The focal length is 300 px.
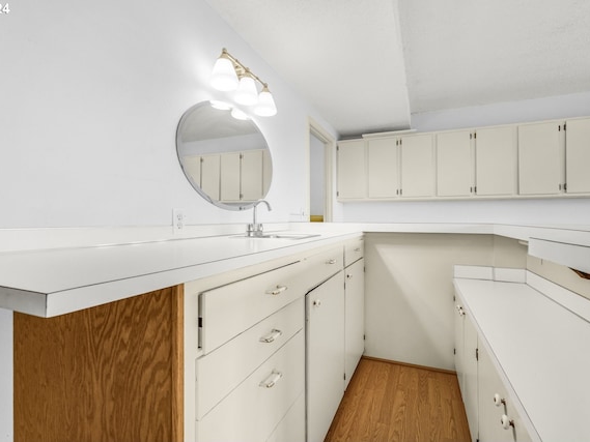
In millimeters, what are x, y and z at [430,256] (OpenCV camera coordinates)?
(1000, 260, 2189)

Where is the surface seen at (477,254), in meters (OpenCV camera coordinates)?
(1.26, 0.23, 2.05)

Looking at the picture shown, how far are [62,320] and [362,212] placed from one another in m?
3.70

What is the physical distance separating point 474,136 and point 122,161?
11.4ft

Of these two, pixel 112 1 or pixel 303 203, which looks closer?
pixel 112 1

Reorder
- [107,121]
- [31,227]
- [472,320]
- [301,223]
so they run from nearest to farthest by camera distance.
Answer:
[31,227], [107,121], [472,320], [301,223]

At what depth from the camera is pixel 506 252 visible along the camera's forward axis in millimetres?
1962

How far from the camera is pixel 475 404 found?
1.33m

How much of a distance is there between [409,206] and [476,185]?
2.63 feet

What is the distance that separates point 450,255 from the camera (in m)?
2.13

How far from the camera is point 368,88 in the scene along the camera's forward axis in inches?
101

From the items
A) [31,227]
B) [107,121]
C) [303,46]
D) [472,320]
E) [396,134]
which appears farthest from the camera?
[396,134]

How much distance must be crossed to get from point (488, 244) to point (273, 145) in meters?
1.66

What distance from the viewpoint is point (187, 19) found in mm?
1426

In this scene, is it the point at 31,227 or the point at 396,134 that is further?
the point at 396,134

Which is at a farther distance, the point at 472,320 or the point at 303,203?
the point at 303,203

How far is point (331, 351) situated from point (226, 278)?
1001 millimetres

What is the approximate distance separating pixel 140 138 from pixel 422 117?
3605 millimetres

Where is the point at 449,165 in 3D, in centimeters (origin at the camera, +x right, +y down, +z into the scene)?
(175, -63, 337)

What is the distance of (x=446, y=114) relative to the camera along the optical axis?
12.2ft

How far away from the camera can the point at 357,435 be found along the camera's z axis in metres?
1.57

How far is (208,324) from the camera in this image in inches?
26.3

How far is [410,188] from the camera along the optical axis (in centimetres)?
351
